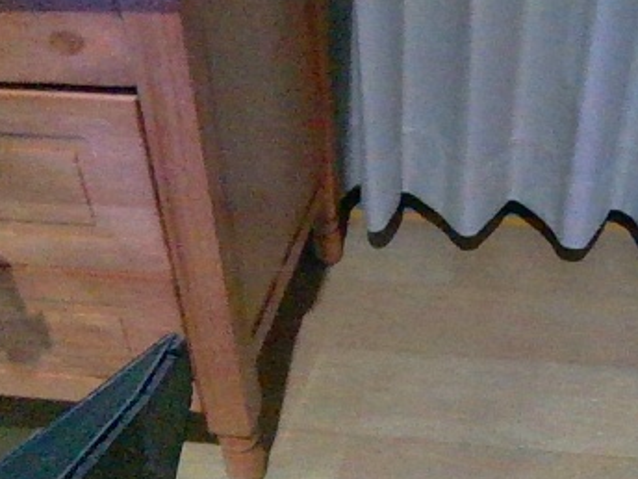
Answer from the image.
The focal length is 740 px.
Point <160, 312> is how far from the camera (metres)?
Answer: approximately 0.608 metres
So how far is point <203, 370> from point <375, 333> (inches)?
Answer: approximately 13.1 inches
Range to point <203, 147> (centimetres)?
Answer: approximately 50.9 centimetres
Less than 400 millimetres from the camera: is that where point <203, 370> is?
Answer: no
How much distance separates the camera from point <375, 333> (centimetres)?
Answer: approximately 91.1 centimetres
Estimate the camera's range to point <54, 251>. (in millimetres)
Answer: approximately 594 millimetres
